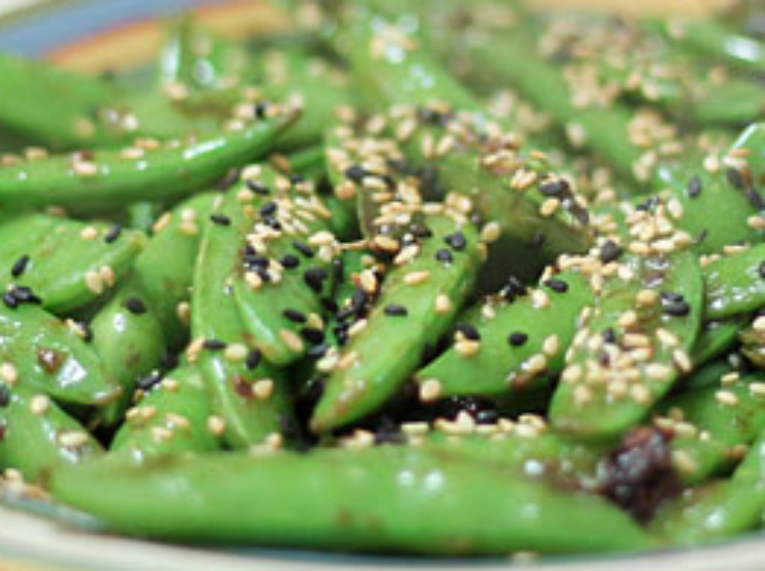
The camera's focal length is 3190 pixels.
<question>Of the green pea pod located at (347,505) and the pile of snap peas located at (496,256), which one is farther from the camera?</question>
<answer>pile of snap peas</answer>
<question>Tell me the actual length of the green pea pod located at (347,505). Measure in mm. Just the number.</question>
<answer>68</answer>
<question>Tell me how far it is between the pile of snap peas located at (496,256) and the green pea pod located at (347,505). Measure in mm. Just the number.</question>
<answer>76</answer>
